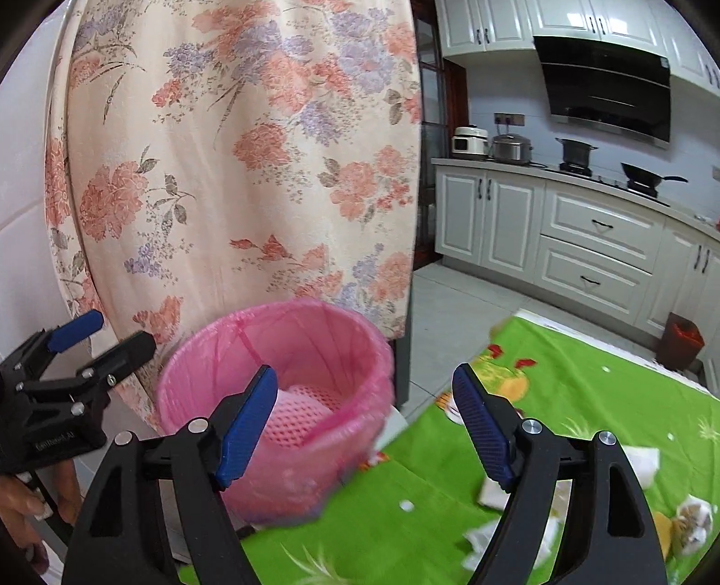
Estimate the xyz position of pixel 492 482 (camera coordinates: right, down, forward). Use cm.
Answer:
(10.8, 15.4, 17.3)

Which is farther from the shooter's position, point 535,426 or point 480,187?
point 480,187

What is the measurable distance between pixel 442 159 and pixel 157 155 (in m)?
1.771

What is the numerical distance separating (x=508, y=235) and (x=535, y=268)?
0.262 meters

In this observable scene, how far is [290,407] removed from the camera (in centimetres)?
28.7

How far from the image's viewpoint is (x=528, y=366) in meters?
0.311

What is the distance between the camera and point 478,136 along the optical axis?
1581mm

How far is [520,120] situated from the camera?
61.21 inches

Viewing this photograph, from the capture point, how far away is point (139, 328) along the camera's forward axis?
292mm

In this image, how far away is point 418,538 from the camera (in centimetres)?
15.8

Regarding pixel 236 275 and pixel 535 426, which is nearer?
pixel 535 426

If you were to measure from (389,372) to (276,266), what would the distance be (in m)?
0.274

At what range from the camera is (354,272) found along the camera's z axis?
1.813 feet

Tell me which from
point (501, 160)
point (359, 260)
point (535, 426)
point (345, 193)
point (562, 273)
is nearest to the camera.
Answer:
point (535, 426)

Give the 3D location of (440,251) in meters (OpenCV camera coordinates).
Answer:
(0.589, -0.305, 1.997)

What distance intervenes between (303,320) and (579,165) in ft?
5.757

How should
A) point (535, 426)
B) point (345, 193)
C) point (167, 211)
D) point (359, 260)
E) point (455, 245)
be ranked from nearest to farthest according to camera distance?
point (535, 426), point (167, 211), point (345, 193), point (359, 260), point (455, 245)

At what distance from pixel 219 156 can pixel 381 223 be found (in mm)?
338

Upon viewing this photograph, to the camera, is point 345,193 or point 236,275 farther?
point 345,193

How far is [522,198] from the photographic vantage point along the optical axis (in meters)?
1.360

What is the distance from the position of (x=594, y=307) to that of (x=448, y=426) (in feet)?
5.093

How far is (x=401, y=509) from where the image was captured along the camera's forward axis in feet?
0.605

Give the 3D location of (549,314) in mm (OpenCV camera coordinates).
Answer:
(1114, 126, 1394)
